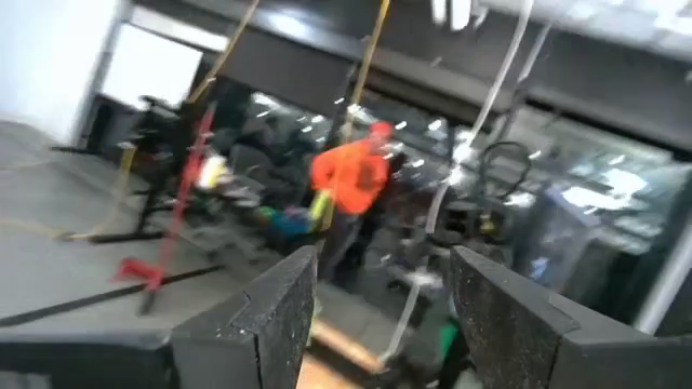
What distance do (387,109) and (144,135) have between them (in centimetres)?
196.0

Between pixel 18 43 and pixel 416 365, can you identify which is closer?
pixel 416 365

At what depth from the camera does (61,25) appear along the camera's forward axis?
346.1 centimetres

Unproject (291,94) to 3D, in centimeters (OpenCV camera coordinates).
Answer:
(-54.7, -98.5, 332.4)

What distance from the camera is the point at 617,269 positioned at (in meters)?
3.099

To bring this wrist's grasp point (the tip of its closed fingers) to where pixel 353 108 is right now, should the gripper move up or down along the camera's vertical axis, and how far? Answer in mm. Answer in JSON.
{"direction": "up", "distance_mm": 837}

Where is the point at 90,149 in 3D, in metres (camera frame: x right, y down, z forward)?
(-2.944, -0.552, 3.940)

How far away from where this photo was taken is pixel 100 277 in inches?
85.93

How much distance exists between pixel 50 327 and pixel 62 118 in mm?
3024

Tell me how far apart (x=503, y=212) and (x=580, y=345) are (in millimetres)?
584

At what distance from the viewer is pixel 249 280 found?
10.000 feet

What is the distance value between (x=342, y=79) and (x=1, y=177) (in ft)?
9.592

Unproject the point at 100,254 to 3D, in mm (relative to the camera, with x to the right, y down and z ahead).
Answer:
(-1735, 393, 2414)

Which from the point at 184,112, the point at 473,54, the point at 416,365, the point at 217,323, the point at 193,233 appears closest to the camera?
the point at 217,323

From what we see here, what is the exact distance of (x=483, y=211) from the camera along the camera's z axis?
21.79 inches

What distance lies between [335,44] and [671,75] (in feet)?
8.986

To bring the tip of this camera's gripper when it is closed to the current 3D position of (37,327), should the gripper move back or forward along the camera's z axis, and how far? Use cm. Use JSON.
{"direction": "forward", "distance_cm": 152.7}

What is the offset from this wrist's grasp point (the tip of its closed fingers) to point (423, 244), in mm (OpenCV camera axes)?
(107, 55, 442)

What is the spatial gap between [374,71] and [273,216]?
175.5cm

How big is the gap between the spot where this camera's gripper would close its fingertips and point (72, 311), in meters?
2.330

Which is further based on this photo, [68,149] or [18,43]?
[68,149]

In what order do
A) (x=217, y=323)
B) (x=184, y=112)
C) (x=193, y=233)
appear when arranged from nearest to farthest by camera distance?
(x=217, y=323) → (x=184, y=112) → (x=193, y=233)

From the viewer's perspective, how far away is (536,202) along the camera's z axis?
98.7 cm

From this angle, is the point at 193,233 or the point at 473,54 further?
the point at 193,233

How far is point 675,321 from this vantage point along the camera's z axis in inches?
104.63

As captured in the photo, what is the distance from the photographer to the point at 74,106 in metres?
3.745

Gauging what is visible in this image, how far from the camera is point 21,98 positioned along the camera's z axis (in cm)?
348.9
